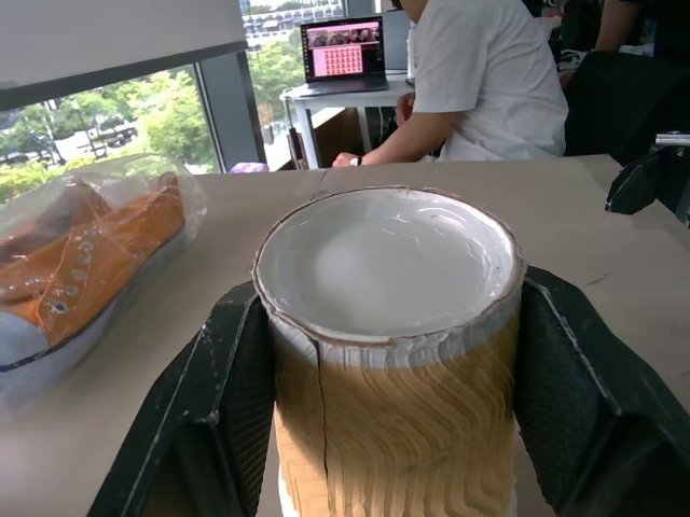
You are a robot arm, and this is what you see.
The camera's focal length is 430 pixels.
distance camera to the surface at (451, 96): 33 inches
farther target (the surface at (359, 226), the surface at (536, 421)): The surface at (359, 226)
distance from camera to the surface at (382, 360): 3 inches
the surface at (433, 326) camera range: 3 inches
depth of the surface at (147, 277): 16 inches
